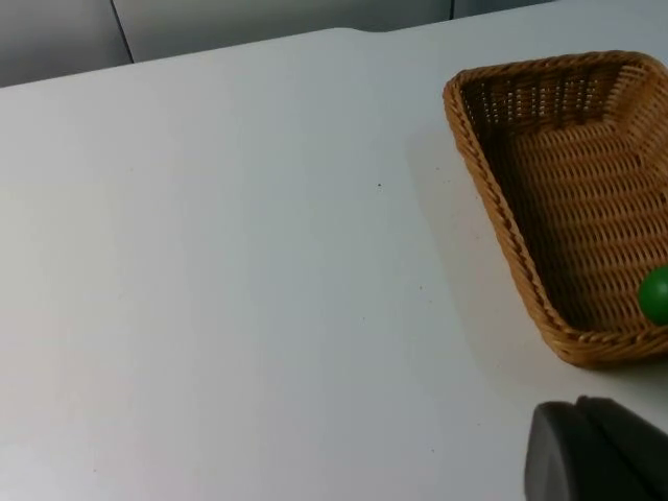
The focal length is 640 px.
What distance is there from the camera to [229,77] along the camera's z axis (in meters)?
0.70

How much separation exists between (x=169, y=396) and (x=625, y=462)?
39.6cm

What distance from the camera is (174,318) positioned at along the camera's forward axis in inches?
19.43

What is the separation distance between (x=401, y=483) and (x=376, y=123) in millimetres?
360

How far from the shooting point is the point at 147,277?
523 mm

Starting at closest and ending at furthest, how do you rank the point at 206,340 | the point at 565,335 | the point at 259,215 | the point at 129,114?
the point at 565,335 < the point at 206,340 < the point at 259,215 < the point at 129,114

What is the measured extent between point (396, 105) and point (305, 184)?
14.1 centimetres

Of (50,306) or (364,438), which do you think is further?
(50,306)

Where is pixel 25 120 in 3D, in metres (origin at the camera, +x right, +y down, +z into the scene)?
(-0.325, -0.147, 0.673)

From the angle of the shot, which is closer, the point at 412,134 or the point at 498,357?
the point at 498,357

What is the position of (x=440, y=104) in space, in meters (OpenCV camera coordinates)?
(0.104, -0.158, 0.647)

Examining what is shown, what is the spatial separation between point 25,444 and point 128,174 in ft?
0.88

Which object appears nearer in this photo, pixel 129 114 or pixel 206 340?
pixel 206 340

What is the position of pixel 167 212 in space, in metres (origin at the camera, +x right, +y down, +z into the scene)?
(-0.151, -0.044, 0.570)

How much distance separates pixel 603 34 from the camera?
27.88 inches

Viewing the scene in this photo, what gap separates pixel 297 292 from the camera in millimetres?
503

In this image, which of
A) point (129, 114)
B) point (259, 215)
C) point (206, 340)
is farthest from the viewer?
point (129, 114)

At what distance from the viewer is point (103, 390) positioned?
0.46 m

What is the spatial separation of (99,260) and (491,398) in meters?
0.33

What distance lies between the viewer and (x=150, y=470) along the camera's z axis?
0.42 metres

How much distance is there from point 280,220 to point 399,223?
103 mm

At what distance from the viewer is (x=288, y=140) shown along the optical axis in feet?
2.05

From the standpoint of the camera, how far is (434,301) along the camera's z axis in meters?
0.49
